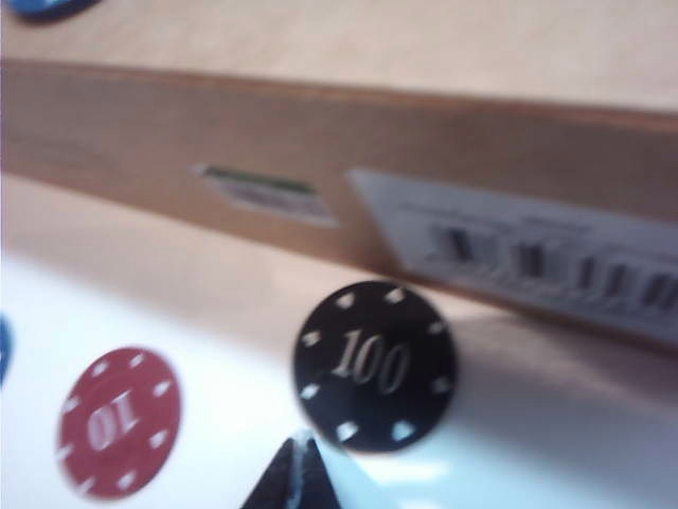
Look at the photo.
Q1. If I'm looking through this camera, how far away is the black chip @ (375, 360)? I need it in centimetres.
A1. 10.8 cm

Q2. The black chip @ (375, 360): how wide? I need it in centimetres.
A2. 3.8 cm

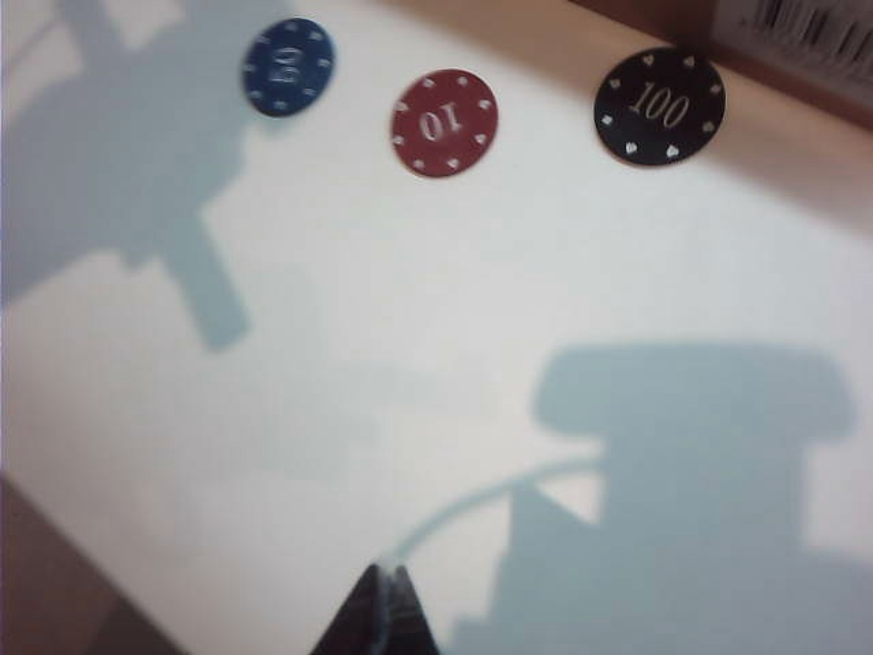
Q3. If I'm looking through this camera, how far away is the black chip @ (659, 105)? I need it in centimetres.
A3. 19.3 cm

